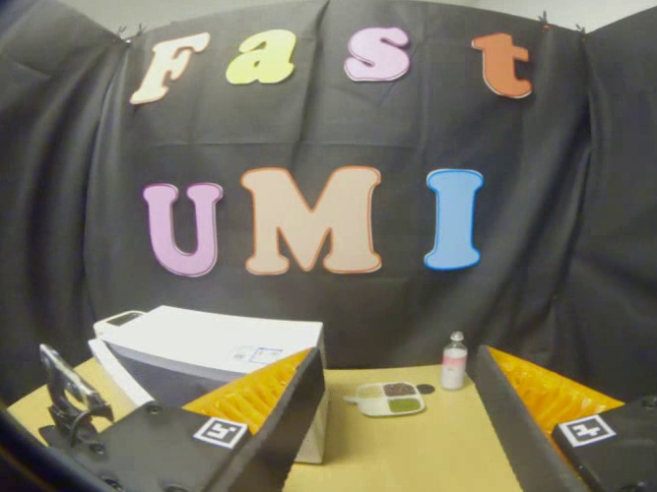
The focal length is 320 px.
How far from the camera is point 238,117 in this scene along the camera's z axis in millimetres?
818

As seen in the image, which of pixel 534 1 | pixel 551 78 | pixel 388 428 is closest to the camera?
pixel 388 428

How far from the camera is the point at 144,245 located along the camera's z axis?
898mm

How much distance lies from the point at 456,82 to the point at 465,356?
0.868 metres

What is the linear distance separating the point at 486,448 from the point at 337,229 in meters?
0.698

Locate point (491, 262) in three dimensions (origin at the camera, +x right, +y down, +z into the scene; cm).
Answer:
(45.8, 6.1, 81.4)

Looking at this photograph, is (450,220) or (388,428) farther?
(450,220)

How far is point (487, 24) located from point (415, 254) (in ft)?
2.963

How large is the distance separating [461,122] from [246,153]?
1.992ft

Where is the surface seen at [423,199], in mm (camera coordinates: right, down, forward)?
(250, -141, 804)

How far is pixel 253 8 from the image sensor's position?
2.545 feet

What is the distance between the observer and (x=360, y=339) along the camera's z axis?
2.862 ft

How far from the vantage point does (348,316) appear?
0.864 m

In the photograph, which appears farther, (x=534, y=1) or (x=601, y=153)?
(x=534, y=1)

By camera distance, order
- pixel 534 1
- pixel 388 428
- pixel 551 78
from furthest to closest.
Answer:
pixel 534 1 > pixel 551 78 > pixel 388 428

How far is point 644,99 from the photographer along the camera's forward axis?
0.427m

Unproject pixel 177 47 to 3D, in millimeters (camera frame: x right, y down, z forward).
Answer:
(-587, -737, 812)

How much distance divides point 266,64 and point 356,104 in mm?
323

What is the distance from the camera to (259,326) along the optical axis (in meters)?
0.670

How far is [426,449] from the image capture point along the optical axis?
1.661 ft

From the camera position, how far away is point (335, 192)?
32.18 inches

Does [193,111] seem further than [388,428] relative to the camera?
Yes

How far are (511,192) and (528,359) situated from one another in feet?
2.179
